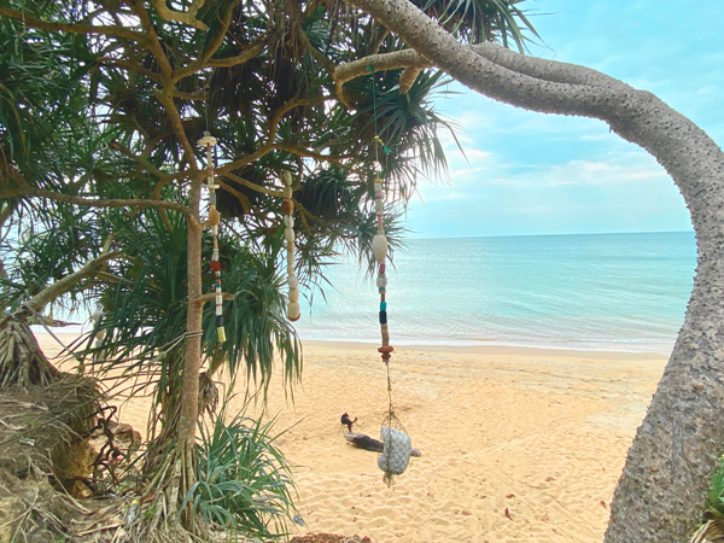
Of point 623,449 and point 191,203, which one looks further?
point 623,449

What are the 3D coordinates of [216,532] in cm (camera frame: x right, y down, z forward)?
(-63, 114, 210)

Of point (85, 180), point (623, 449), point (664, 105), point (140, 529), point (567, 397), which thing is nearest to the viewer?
point (664, 105)

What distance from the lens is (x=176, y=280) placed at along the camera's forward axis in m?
2.31

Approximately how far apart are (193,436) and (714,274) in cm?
211

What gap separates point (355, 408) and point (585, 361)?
4.55 m

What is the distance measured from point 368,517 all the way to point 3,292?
2.98 metres

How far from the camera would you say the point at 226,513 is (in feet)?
6.78

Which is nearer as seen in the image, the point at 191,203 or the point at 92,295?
the point at 191,203

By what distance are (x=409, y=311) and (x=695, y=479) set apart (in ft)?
49.2

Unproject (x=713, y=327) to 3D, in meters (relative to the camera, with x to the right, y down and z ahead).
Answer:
(0.51, 0.08, 0.63)

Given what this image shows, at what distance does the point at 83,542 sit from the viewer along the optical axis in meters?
1.80

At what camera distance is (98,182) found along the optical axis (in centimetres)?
292

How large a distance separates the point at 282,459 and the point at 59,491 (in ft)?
3.12

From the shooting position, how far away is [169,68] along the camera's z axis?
203 centimetres

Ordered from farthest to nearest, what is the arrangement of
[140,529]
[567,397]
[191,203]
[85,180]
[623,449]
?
1. [567,397]
2. [623,449]
3. [85,180]
4. [191,203]
5. [140,529]

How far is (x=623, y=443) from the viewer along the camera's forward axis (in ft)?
14.6

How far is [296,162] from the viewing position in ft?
10.8

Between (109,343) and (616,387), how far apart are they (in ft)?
21.1

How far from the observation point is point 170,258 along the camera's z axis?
7.54ft

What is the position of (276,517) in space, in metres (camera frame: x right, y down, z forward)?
(-0.46, 1.34, 2.58)

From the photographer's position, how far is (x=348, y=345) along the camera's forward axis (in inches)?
411

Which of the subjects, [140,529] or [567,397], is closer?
[140,529]
